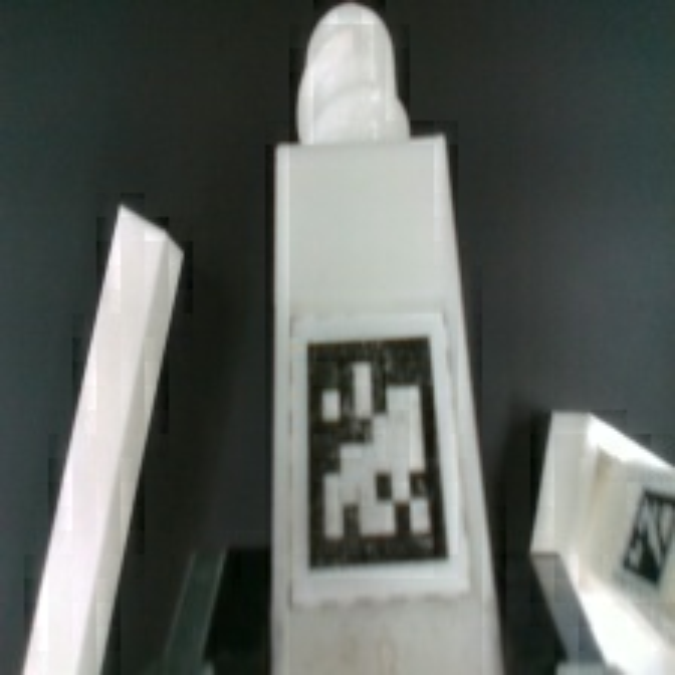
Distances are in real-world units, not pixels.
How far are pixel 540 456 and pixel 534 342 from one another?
33mm

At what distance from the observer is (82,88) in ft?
0.770

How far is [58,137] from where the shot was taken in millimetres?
232

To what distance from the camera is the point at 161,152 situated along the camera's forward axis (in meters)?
0.235

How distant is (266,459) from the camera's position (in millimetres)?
231

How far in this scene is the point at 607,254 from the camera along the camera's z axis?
24.8 cm

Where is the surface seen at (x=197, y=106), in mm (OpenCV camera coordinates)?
(-72, -63, 238)

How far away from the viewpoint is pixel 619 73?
0.838ft

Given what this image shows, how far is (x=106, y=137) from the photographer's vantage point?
0.234 m

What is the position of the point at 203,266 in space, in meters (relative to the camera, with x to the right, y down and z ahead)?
(-0.068, -0.018, 0.234)

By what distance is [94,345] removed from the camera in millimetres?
199

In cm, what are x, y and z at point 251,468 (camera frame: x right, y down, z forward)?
(-4.4, 3.7, 23.0)

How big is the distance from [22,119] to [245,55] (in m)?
0.109

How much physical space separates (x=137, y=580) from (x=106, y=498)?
0.125ft

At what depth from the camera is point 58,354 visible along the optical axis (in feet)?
0.743

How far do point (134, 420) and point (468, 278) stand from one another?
6.39 inches

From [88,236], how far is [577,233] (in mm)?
245

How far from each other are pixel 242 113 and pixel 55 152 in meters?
0.090

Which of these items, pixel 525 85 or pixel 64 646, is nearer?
pixel 64 646

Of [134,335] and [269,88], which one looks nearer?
[134,335]
